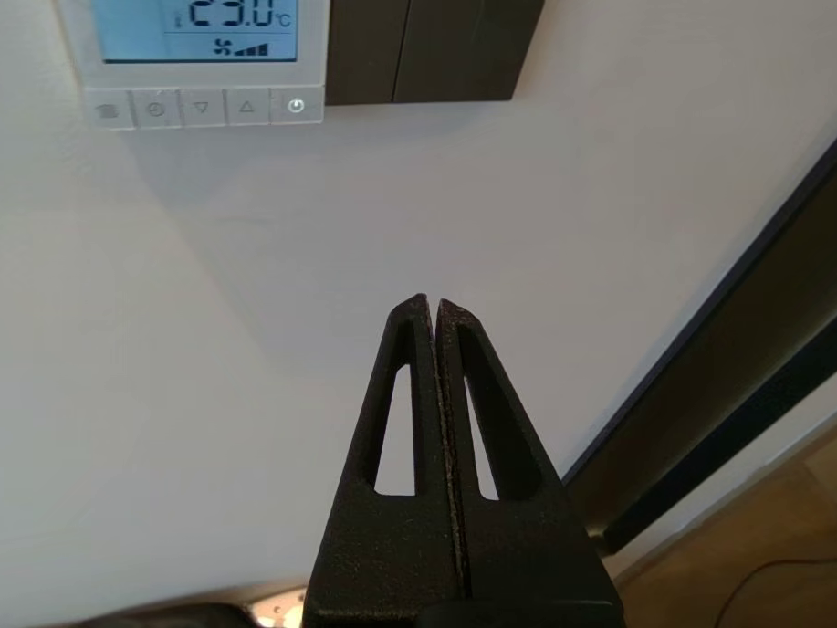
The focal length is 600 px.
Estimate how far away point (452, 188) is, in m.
0.279
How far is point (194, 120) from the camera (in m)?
0.217
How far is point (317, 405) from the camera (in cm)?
40.1
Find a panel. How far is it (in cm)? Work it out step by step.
Position in the image: (201, 76)
Endpoints: (73, 65), (326, 65)
Span in the image = 326 - 73 = 253 px
Actual span: about 8.4 cm
Distance = focal length * actual span / span in the image = 600 * 8.4 / 253 = 19.9 cm
